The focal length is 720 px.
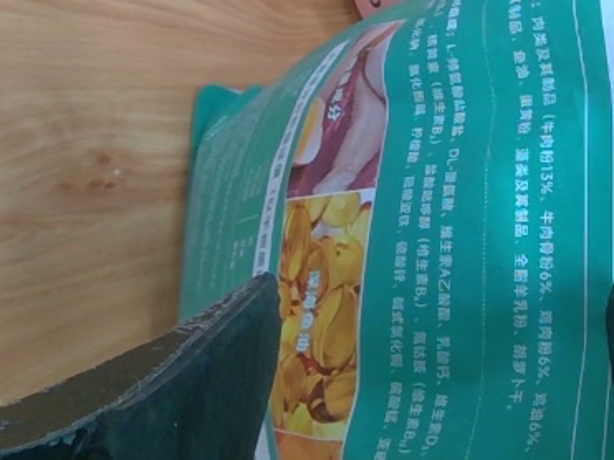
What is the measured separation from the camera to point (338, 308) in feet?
0.568

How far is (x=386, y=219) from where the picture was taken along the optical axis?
16.5 centimetres

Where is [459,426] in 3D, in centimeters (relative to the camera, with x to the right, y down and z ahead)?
(3.2, 4.1, 14.7)

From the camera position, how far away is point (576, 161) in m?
0.137

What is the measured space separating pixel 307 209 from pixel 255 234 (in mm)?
27

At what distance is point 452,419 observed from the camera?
0.488ft

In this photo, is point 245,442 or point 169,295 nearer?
point 245,442

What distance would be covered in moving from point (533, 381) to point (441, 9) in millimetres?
89

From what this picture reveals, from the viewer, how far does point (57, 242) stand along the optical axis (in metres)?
0.310

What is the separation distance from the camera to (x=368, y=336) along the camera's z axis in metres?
0.165

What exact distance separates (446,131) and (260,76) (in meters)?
0.218

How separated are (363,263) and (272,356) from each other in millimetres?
34

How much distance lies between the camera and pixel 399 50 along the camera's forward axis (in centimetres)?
17.3

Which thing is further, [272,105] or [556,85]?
[272,105]

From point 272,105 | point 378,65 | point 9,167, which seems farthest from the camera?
point 9,167

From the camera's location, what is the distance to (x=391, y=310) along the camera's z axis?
16.1cm

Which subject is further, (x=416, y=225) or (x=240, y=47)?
(x=240, y=47)

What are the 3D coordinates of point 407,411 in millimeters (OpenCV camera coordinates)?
(22, 40, 156)

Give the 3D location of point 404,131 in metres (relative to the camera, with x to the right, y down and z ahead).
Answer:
(0.023, -0.023, 0.167)

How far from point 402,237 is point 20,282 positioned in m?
0.192

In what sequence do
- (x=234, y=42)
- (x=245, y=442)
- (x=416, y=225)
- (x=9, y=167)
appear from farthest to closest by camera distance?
(x=234, y=42) → (x=9, y=167) → (x=416, y=225) → (x=245, y=442)

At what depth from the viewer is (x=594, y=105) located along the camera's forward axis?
0.445ft

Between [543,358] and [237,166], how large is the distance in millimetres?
132
